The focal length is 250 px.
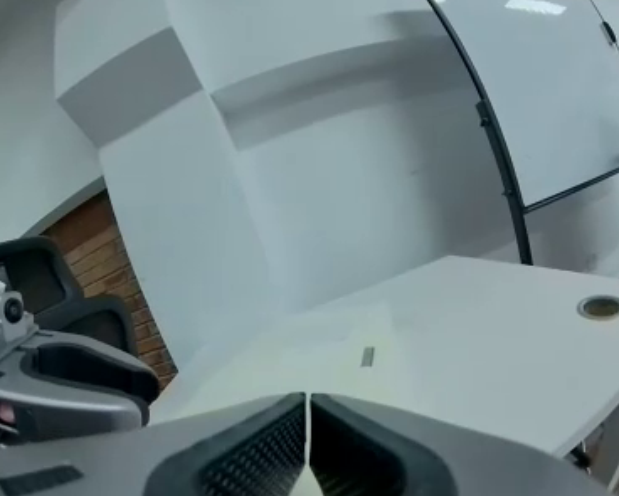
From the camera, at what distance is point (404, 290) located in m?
0.573

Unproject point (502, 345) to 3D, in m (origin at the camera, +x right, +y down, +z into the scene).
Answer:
(0.231, 0.114, 0.247)

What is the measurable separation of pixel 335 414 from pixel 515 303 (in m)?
0.382

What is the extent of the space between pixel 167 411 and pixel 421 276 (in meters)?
0.634

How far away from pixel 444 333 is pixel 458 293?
142 millimetres

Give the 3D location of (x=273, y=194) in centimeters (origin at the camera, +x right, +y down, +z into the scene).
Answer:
(-12.3, -18.3, 85.2)

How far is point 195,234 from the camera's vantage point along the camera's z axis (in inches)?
26.82

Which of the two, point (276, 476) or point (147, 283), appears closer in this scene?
point (276, 476)

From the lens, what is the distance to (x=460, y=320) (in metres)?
0.346

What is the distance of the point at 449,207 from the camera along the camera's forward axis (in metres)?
0.874

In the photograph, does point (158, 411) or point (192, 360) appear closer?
point (158, 411)

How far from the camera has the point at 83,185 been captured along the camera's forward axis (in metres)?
0.714

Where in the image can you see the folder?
(322, 342)

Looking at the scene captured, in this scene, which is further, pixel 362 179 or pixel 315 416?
pixel 362 179

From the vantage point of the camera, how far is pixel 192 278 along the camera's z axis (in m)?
0.686

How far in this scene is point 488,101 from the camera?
0.557 meters

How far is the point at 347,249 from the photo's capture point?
0.869 meters

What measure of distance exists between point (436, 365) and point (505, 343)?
0.090 meters
